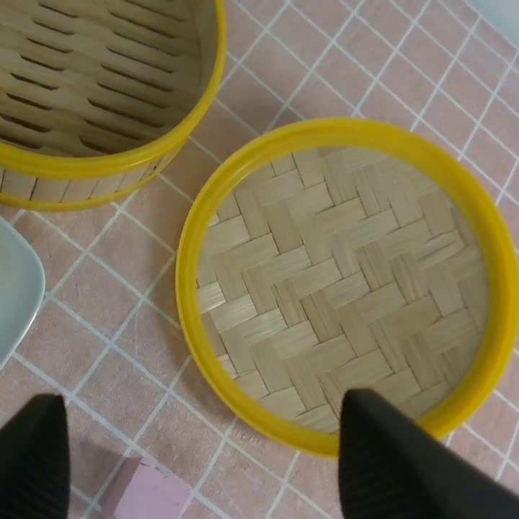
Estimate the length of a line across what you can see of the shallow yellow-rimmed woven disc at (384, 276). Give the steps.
True span ≈ 22.2 cm
Endpoints: (180, 312), (513, 254)
Span in the image = √((513 - 180)² + (312 - 254)²) = 338 px
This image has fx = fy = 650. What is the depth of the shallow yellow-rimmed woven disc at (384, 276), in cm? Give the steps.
Depth = focal length · true span / span in the image = 650 · 22.2 / 338 = 42.7 cm
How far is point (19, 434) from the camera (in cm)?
9.8
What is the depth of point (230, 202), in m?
0.458
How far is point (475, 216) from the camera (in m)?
0.443
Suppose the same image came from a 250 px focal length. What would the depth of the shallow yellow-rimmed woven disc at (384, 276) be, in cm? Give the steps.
Depth = focal length · true span / span in the image = 250 · 22.2 / 338 = 16.4 cm
